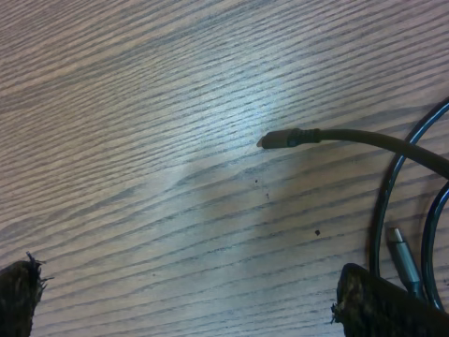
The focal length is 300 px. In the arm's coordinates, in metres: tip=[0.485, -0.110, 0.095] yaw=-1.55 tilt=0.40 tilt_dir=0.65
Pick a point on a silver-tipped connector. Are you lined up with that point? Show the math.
Silver-tipped connector: pixel (401, 254)
Where the gripper would land: (231, 206)
Offset right in the picture ≈ 0.094 m
Offset up in the picture ≈ -0.019 m
Picture right, in the arm's axes = (cos(yaw), sin(yaw)) = (cos(-1.55), sin(-1.55)) = (0.021, -1.000)
Picture up, in the arm's axes = (-sin(yaw), cos(yaw)) = (1.000, 0.021)
Move = offset right × picture right + offset up × picture up = 0.094 × (0.021, -1.000) + (-0.019) × (1.000, 0.021) = (-0.017, -0.094) m
Target = tip + move = (0.485, -0.110) + (-0.017, -0.094) = (0.468, -0.204) m
Distance to move = √((-0.017)² + (-0.094)²) = 0.096 m
Lined up (within 0.02 m)? 0.096 ≥ 0.02, so no
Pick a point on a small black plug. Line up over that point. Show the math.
Small black plug: pixel (277, 140)
Where the gripper would land: (231, 206)
Offset right in the picture ≈ 0.027 m
Offset up in the picture ≈ 0.041 m
Picture right, in the arm's axes = (cos(yaw), sin(yaw)) = (cos(-1.55), sin(-1.55)) = (0.021, -1.000)
Picture up, in the arm's axes = (-sin(yaw), cos(yaw)) = (1.000, 0.021)
Move = offset right × picture right + offset up × picture up = 0.027 × (0.021, -1.000) + 0.041 × (1.000, 0.021) = (0.042, -0.026) m
Target = tip + move = (0.485, -0.110) + (0.042, -0.026) = (0.527, -0.136) m
Distance to move = √(0.042² + (-0.026)²) = 0.049 m
Already lined up (within 0.02 m)? 0.049 ≥ 0.02, so no
